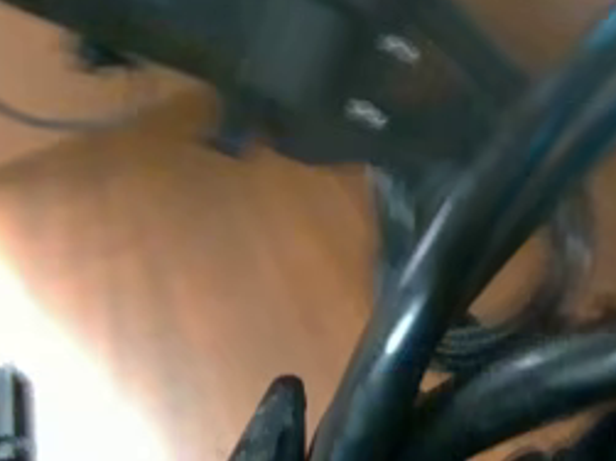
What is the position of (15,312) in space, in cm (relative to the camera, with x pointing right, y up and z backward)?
(-26.7, -7.3, -76.6)

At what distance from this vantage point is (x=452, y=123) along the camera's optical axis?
0.748 ft

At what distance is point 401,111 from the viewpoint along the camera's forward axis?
0.223m

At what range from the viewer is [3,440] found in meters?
0.625

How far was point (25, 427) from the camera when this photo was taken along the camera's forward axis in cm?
64.8

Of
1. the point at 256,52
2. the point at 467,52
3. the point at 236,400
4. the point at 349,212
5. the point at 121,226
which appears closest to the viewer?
the point at 256,52

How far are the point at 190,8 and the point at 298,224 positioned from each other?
554 millimetres

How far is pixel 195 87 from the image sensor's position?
0.999 m

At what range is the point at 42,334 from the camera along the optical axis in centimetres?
73.3

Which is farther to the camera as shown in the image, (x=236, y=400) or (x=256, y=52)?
(x=236, y=400)

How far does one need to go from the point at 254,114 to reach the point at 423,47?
5.4 centimetres

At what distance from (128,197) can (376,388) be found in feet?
2.634

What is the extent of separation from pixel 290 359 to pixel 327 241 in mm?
129

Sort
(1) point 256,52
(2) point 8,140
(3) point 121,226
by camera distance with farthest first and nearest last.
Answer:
(2) point 8,140 → (3) point 121,226 → (1) point 256,52

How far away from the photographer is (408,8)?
20.4 centimetres

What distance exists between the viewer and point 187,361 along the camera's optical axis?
0.662m

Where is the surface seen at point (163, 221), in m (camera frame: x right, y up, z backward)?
(-0.142, 0.011, -0.809)

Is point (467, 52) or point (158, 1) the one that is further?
point (467, 52)

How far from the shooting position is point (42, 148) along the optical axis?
983 mm

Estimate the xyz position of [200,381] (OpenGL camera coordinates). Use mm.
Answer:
(-82, -115, -643)

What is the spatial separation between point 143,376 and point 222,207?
200mm
